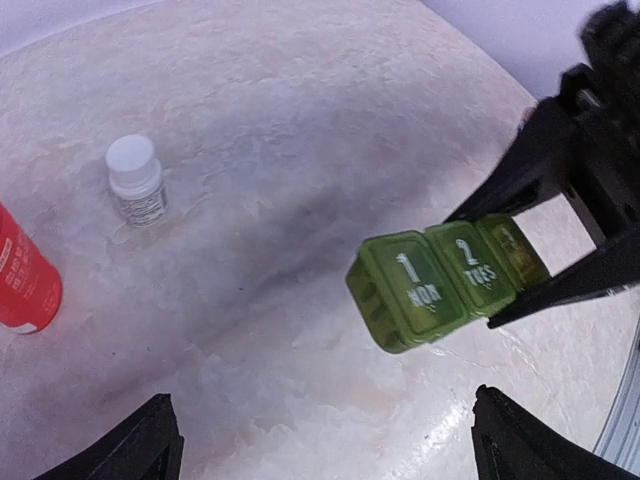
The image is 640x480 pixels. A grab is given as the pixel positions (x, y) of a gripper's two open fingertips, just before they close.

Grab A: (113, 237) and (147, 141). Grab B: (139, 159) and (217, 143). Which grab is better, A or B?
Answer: A

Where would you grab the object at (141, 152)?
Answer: [[97, 200], [179, 175]]

